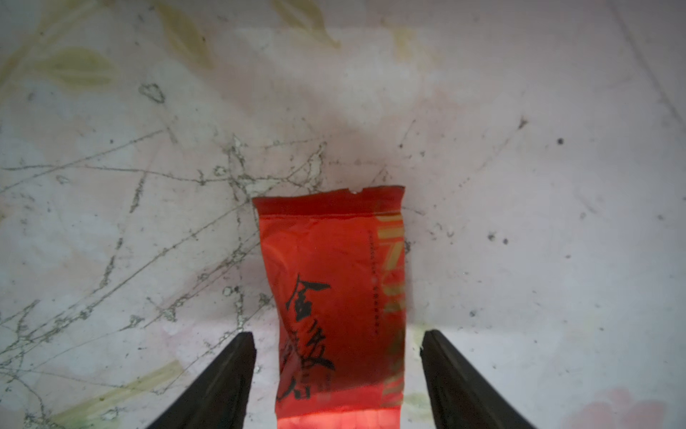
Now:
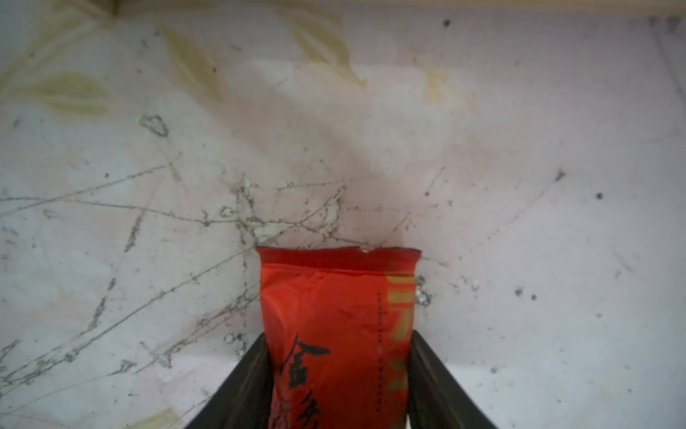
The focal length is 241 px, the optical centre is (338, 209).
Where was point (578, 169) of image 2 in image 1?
[539, 117]
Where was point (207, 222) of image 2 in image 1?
[203, 181]
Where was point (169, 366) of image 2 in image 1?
[174, 319]
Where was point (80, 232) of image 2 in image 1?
[90, 195]
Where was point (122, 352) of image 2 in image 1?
[131, 308]
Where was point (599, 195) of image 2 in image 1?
[560, 141]
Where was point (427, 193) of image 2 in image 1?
[401, 145]
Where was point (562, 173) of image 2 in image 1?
[524, 121]
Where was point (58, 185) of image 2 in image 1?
[68, 152]
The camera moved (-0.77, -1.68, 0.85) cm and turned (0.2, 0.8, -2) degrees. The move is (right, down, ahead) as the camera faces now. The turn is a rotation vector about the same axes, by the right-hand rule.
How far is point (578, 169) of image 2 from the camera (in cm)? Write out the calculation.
In image 1: (539, 117)
Lens distortion: small
Without the rotation = (539, 117) rotated by (-0.2, -0.8, 2) degrees = (536, 126)
Parallax in y = 126 - 169 = -43 px
Pixels from centre = 126 - 209 = -83 px
Depth = (focal length * move down - pixels from centre * move ahead) / parallax = (241 * (-1.68) - (-83) * 0.85) / (-43) = (-404.88 - (-70.55)) / (-43) = -334.33 / (-43) = 7.8 cm
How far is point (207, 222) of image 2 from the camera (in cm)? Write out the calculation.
In image 1: (203, 181)
Lens distortion: small
Without the rotation = (203, 181) rotated by (-0.2, -0.8, 2) degrees = (200, 177)
Parallax in y = 177 - 222 = -45 px
Pixels from centre = 177 - 209 = -32 px
Depth = (focal length * move down - pixels from centre * move ahead) / parallax = (241 * (-1.68) - (-32) * 0.85) / (-45) = (-404.88 - (-27.2)) / (-45) = -377.68 / (-45) = 8.4 cm
